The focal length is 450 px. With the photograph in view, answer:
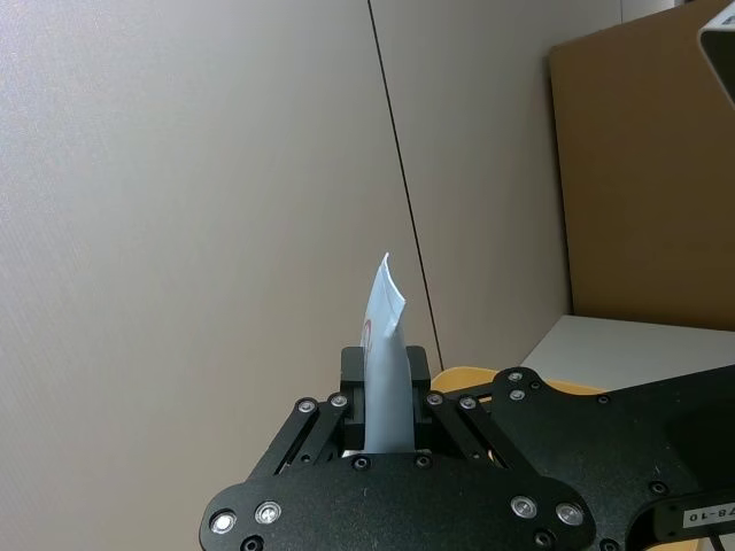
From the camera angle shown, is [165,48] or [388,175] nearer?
[165,48]

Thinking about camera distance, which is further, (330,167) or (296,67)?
(330,167)

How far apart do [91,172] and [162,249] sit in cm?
6.9

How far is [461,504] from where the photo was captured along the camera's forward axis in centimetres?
10.6

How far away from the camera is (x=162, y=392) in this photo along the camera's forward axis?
0.342 meters

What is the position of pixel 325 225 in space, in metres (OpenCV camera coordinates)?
(-0.041, -0.052, 0.451)

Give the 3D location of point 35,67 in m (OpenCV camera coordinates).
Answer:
(-0.202, -0.128, 0.272)

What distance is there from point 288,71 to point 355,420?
13.86 inches

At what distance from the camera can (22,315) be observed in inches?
10.87

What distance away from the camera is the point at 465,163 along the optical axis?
63.0cm

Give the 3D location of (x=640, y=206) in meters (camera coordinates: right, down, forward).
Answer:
(0.477, -0.125, 0.780)

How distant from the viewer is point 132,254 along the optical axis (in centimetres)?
32.1

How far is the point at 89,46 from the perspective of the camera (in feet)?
0.957

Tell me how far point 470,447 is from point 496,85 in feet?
2.169

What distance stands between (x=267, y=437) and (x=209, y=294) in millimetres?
147

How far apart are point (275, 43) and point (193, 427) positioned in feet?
1.094

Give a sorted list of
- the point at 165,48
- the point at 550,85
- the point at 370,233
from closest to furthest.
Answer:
the point at 165,48, the point at 370,233, the point at 550,85

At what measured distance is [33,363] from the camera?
282mm

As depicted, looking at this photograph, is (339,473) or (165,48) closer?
(339,473)

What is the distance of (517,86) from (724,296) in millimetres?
492

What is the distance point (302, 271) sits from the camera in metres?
0.434

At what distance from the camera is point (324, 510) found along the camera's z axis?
4.26 inches

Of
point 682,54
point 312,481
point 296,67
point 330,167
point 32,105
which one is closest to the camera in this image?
point 312,481
